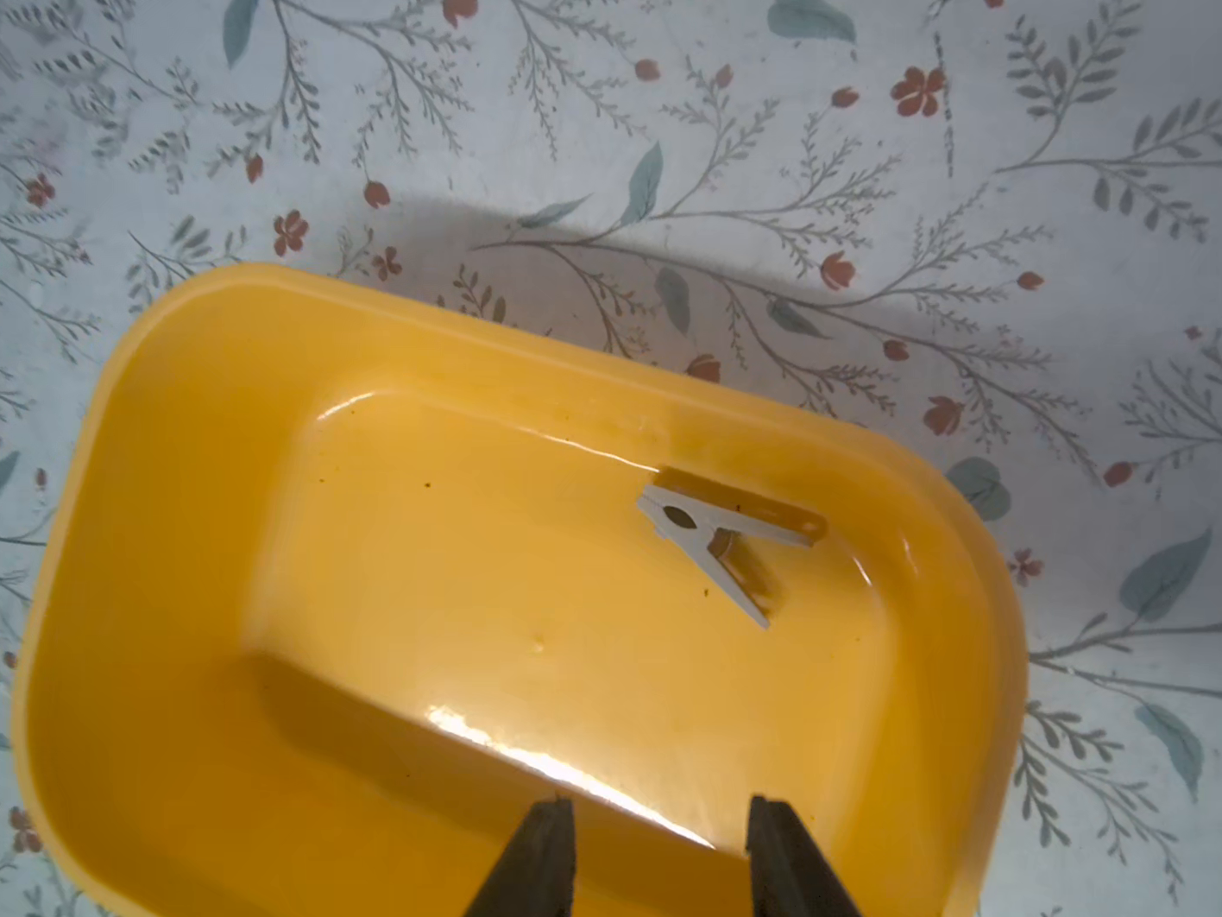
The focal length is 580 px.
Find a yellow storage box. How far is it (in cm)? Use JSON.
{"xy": [196, 629], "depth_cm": 20.1}
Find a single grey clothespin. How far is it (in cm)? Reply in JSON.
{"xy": [720, 538], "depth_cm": 19.2}
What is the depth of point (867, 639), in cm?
18.5
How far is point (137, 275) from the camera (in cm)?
24.4
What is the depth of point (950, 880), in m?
0.12
